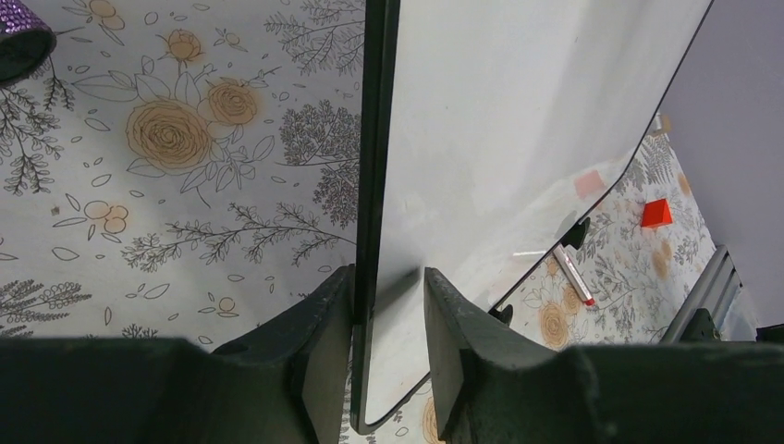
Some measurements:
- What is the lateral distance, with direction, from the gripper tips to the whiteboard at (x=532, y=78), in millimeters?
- Something like 56 mm to the right.
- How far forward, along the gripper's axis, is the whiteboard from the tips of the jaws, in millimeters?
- That'd be 62 mm.
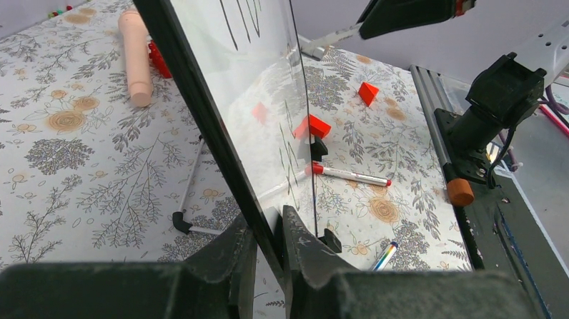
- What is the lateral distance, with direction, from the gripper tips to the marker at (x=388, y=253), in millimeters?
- Something like 129 mm to the right.
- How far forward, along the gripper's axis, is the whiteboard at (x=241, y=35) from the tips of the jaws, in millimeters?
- That'd be 26 mm.
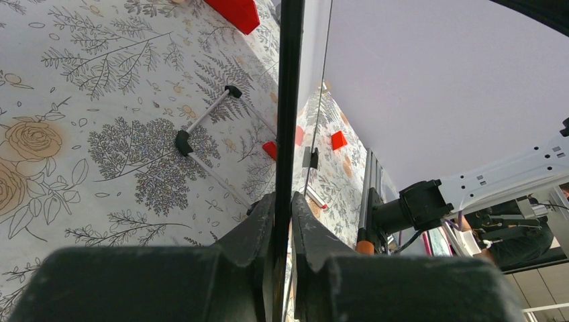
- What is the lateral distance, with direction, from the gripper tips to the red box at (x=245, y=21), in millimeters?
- Something like 67 mm to the left.
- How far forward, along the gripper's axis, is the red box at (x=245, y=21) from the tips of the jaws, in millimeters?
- That'd be 419 mm.
